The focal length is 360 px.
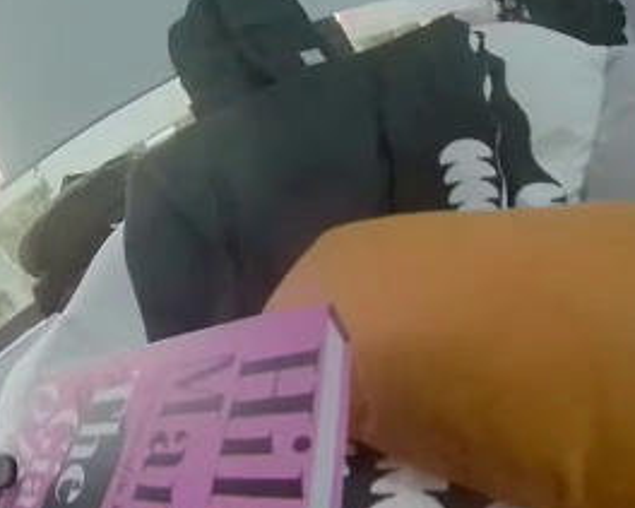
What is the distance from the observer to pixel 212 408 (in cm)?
13.1

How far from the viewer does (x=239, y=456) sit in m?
0.113

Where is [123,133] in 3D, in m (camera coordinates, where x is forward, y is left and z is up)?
(0.675, 0.366, 0.255)

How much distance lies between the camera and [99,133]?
2.162 ft

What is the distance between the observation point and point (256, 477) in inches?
4.24

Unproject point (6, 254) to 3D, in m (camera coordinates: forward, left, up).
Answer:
(0.603, 0.626, 0.041)

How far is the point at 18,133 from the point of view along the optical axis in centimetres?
59.1

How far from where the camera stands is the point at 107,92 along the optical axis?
65.5cm

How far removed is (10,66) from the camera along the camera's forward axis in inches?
22.45

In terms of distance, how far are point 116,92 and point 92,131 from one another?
0.290 feet

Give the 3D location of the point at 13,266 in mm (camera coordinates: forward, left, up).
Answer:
(612, 618, 14)

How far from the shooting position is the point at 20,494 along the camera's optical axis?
0.436 ft

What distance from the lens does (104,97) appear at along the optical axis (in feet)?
2.143
